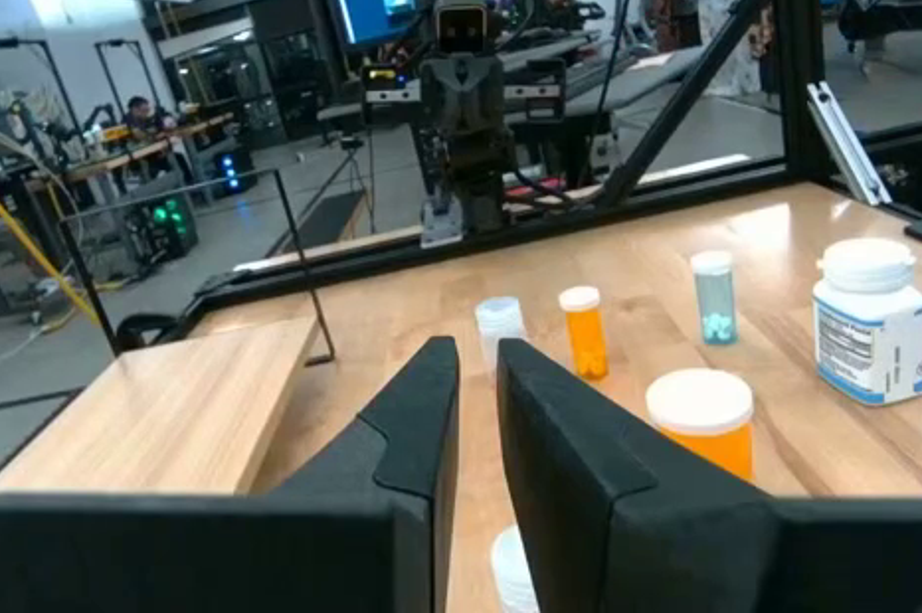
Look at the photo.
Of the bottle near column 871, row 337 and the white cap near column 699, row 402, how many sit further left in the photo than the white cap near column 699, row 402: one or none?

None

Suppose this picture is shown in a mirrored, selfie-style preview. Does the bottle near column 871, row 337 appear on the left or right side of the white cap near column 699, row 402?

Left

